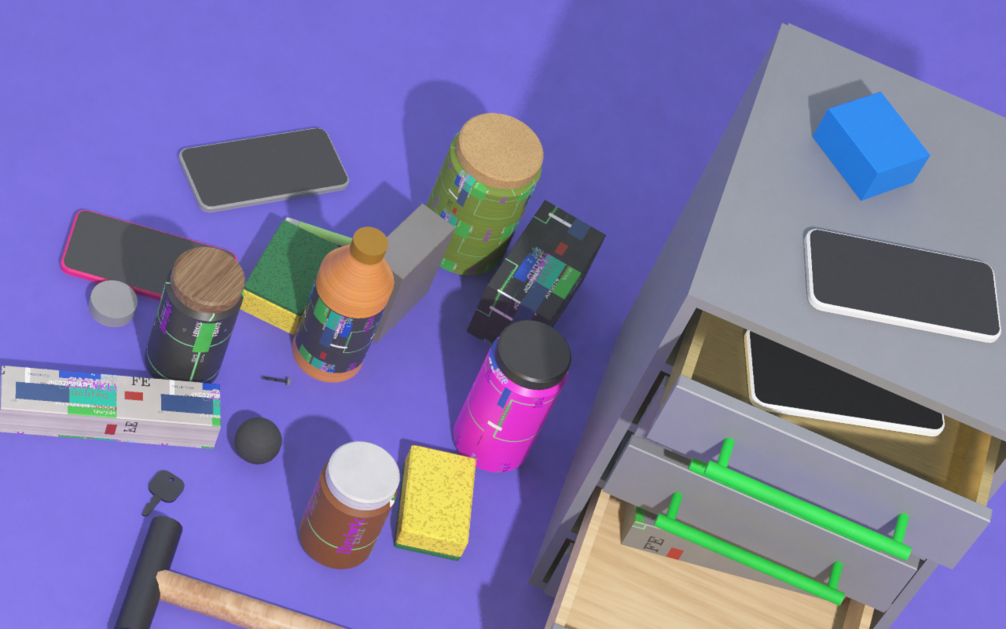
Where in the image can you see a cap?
(112, 303)

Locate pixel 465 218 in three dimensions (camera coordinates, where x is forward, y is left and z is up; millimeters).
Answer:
(2340, 33, 85)

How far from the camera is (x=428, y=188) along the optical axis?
245.8 cm

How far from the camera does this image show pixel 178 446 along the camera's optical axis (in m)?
2.21

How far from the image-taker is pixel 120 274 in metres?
2.29

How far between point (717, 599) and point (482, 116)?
48.8cm

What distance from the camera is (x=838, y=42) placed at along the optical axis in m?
2.73

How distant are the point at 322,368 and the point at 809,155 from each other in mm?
499

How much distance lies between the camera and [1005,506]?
2423 millimetres

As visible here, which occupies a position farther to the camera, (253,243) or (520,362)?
(253,243)

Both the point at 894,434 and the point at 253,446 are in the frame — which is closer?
the point at 894,434

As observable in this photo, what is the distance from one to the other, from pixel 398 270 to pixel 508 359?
146mm

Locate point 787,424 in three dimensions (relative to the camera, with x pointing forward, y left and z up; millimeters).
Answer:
(1876, -203, -78)

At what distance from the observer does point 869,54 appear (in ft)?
8.96

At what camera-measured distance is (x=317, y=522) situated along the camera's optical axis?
2144 mm

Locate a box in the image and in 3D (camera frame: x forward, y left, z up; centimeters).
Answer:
[109,407], at (217.3, 32.6, -7.7)

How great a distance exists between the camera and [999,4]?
2835 millimetres

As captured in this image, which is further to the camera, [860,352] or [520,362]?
[520,362]

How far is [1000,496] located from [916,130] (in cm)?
49.3
